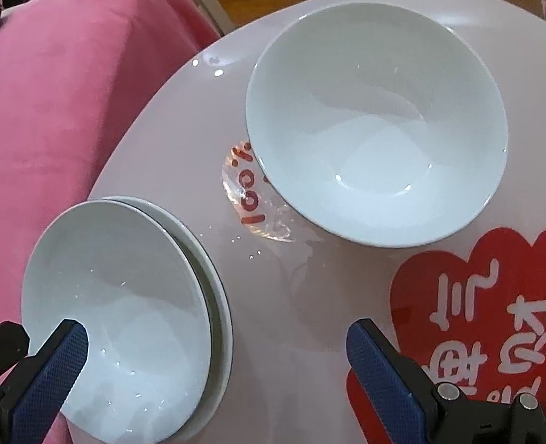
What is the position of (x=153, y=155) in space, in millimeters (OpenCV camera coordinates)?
(-83, -48, 217)

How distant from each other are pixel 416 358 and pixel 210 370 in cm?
11.9

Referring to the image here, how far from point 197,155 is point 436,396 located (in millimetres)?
191

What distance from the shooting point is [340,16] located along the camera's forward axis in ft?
0.44

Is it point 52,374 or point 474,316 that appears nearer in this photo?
point 52,374

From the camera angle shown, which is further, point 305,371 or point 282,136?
point 305,371

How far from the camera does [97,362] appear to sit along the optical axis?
0.15 meters

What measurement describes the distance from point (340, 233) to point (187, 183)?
12.2 cm

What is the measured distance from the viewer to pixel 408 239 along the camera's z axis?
0.12 meters

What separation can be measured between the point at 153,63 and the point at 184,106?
34.7cm

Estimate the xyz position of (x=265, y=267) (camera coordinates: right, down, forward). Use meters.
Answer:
(-0.004, 0.027, 0.192)

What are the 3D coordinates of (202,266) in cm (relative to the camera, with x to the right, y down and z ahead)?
(-2.9, 1.8, 13.1)

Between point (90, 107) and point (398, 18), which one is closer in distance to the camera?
point (398, 18)

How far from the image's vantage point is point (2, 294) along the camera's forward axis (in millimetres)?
417

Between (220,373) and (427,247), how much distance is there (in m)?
0.13

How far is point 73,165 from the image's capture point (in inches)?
16.14

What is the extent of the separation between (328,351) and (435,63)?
0.16 meters

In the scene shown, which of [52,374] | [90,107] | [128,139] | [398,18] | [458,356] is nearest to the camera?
[52,374]

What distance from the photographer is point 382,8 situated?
126 mm

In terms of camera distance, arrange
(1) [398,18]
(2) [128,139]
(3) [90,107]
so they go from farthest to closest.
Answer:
(3) [90,107]
(2) [128,139]
(1) [398,18]

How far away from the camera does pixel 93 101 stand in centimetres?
42.2

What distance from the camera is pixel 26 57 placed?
46.6 centimetres

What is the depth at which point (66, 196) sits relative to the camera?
1.325 feet
